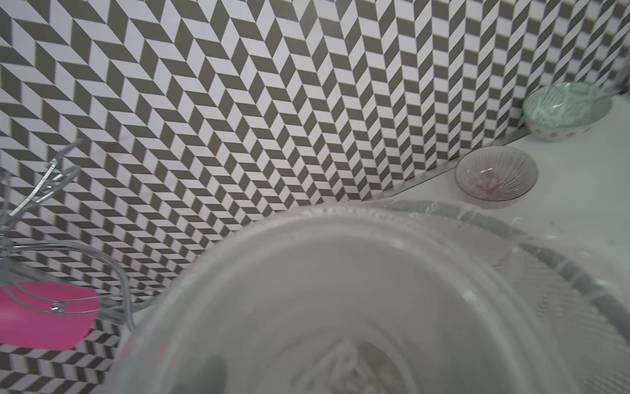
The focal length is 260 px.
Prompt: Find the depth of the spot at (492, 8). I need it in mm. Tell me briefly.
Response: Approximately 373 mm.

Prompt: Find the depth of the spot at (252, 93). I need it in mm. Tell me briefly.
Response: The camera is 386 mm from the spot at (252, 93).

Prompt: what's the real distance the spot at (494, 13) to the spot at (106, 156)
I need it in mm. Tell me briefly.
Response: Somewhere around 599 mm.

